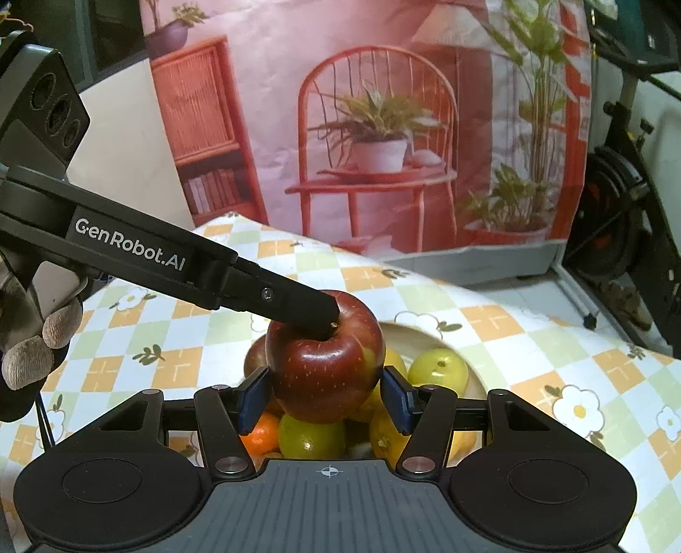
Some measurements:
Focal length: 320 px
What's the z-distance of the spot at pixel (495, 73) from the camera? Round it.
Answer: Relative to the camera, the spot at pixel (495, 73) sits at a depth of 23 in.
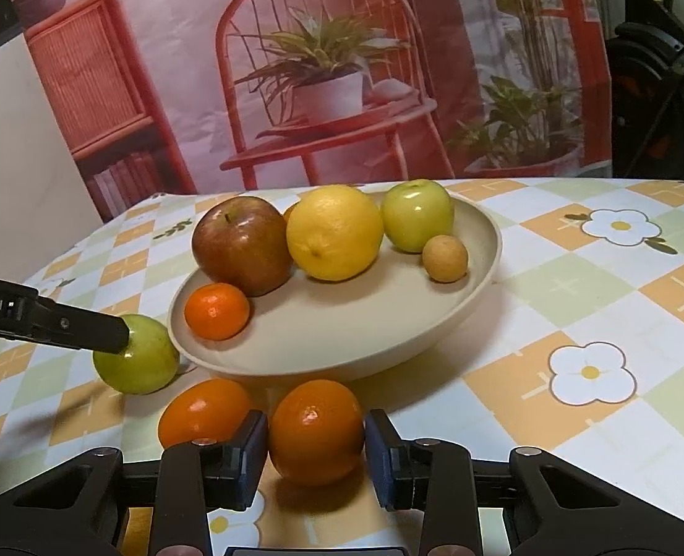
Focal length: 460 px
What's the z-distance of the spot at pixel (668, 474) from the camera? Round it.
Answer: Relative to the camera, the spot at pixel (668, 474) sits at a depth of 5 in.
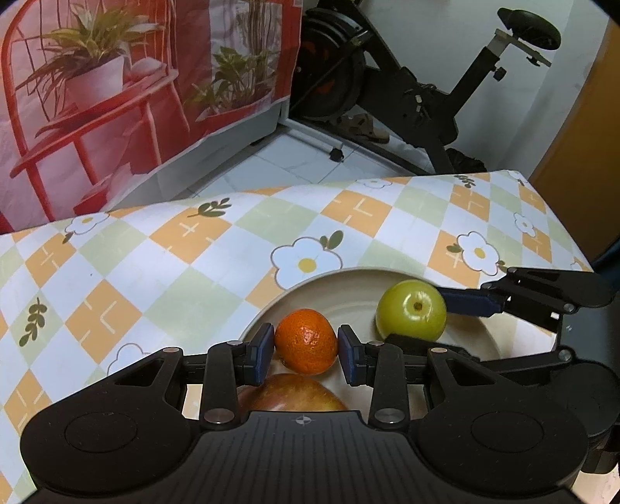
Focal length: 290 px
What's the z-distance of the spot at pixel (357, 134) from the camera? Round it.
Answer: Relative to the camera, the spot at pixel (357, 134) sits at a depth of 47 in.
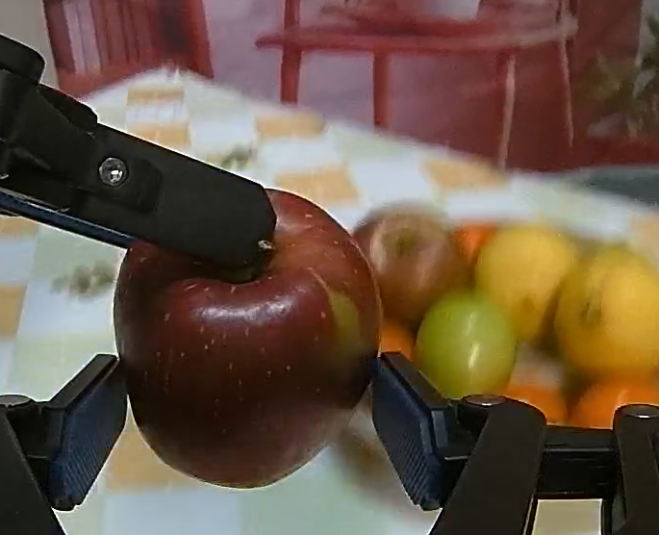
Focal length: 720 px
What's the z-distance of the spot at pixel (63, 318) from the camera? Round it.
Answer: Relative to the camera, the spot at pixel (63, 318) sits at a depth of 15 in.
